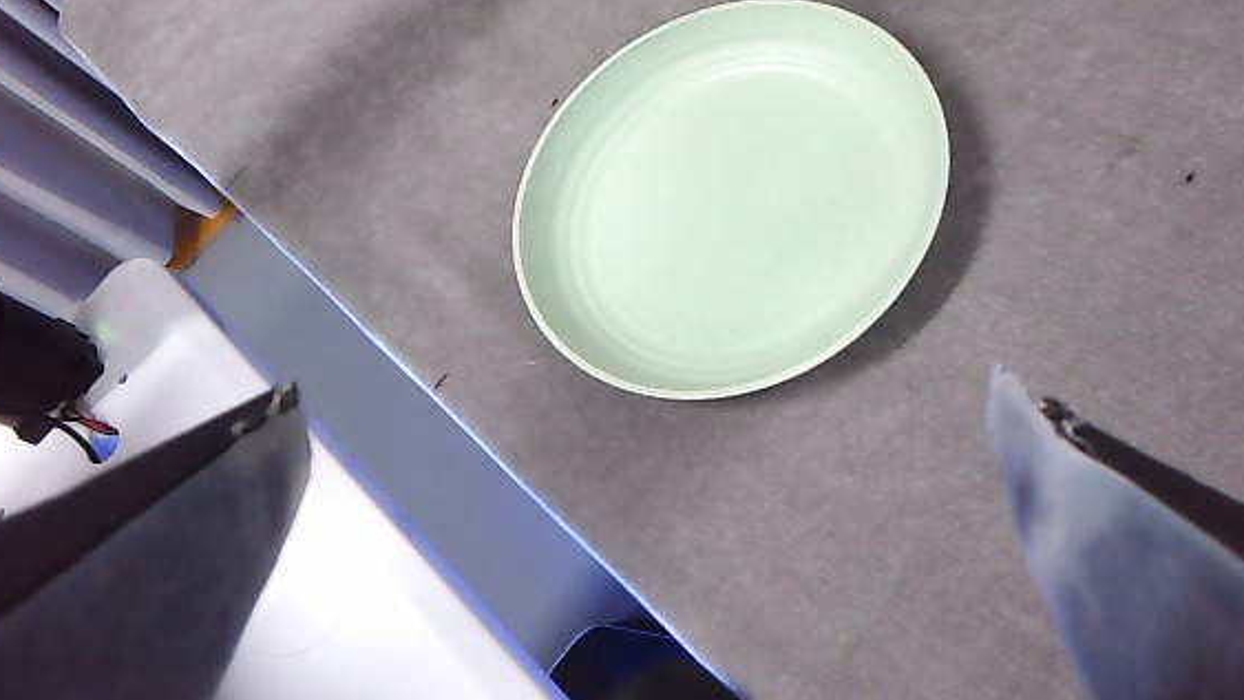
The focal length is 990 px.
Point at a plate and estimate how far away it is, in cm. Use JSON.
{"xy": [732, 199], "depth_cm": 45.0}
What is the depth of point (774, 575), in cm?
36.8
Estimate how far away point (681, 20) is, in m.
0.486
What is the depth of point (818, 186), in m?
0.432
